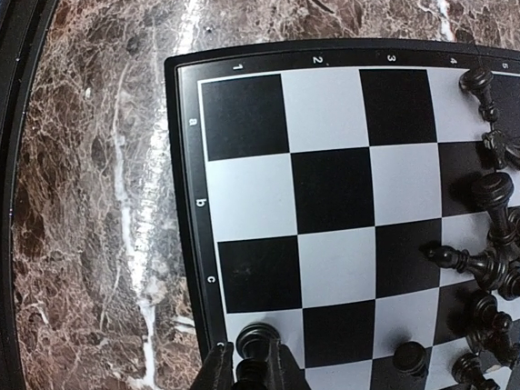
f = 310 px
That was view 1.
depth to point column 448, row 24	12 centimeters.
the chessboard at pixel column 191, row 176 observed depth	12 centimeters.
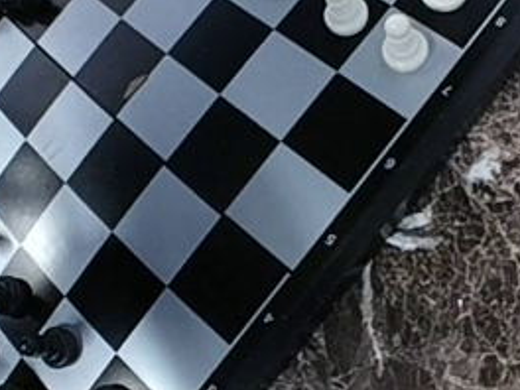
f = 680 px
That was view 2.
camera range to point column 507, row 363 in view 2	21 centimeters.
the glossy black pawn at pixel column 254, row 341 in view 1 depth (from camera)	11 centimeters.
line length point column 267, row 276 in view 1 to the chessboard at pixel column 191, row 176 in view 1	5 centimeters.
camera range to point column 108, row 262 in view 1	14 centimeters.
